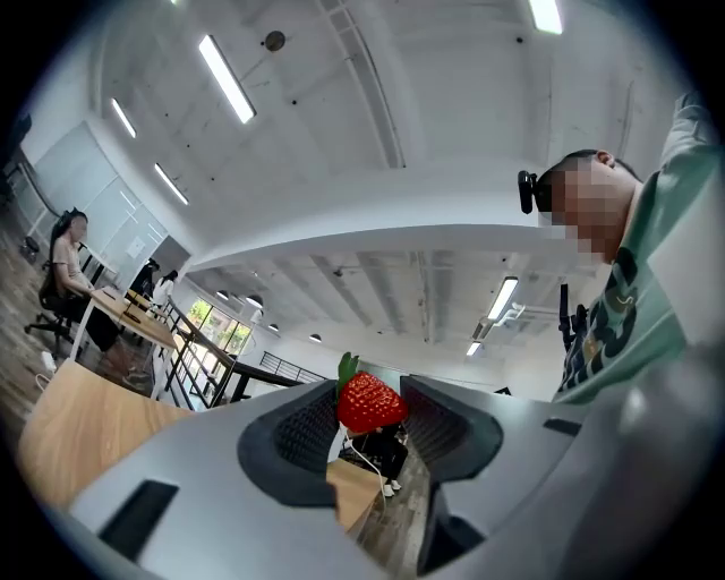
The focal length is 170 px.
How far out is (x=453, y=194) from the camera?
1.133m

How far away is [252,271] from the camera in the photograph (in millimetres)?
5572

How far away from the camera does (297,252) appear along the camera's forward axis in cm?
163.8

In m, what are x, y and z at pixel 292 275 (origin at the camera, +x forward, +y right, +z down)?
(5.290, -2.335, -0.582)

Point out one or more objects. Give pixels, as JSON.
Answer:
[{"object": "strawberry", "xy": [370, 404]}]

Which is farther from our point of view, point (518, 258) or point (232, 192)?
point (232, 192)

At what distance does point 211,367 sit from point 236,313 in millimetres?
2782

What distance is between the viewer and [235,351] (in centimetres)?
700.4

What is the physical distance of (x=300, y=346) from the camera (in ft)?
25.622

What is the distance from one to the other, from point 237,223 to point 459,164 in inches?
197.80

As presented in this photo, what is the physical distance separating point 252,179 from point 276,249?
233.2cm

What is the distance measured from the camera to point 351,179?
6.799 feet

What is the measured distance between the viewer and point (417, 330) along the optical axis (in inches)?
233.69

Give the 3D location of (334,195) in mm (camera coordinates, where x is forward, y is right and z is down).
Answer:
(1940, -375, -1225)

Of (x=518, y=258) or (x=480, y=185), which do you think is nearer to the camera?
(x=480, y=185)

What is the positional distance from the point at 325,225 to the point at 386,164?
1139 mm

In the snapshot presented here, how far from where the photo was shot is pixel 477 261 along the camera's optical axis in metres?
2.589

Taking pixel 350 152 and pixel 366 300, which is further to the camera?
pixel 366 300
